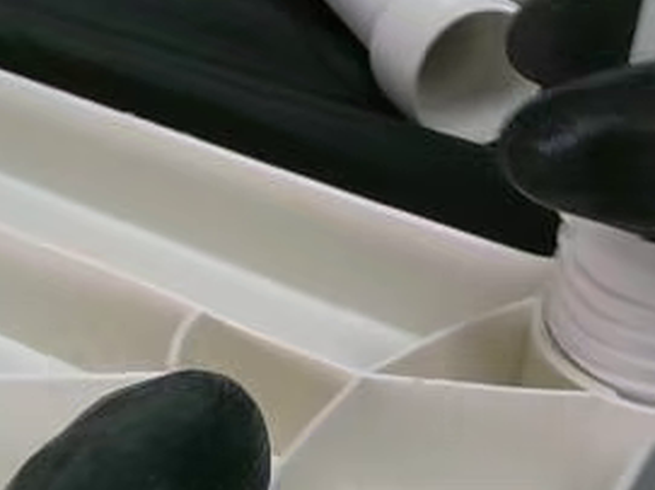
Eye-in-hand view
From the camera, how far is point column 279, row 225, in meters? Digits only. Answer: 0.220
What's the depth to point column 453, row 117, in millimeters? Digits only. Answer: 291
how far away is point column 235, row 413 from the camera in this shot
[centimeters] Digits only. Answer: 9.4
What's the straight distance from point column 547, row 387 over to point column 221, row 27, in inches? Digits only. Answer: 8.4
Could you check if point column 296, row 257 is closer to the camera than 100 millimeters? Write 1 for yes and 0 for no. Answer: 0
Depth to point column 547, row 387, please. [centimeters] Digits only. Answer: 18.7
